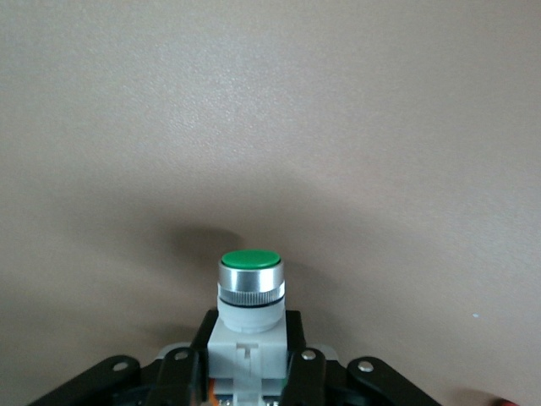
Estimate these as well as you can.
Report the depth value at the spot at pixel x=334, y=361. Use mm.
It's roughly 123 mm from the lens.
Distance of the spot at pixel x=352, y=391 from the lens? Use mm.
Close to 105 mm.
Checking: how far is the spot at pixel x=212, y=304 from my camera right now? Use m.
0.157 m or so.
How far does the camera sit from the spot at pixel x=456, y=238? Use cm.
Its depth is about 16.3 cm.
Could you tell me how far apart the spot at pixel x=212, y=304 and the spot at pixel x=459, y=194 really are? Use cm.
Close to 13.1 cm.
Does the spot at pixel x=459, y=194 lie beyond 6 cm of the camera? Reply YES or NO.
YES
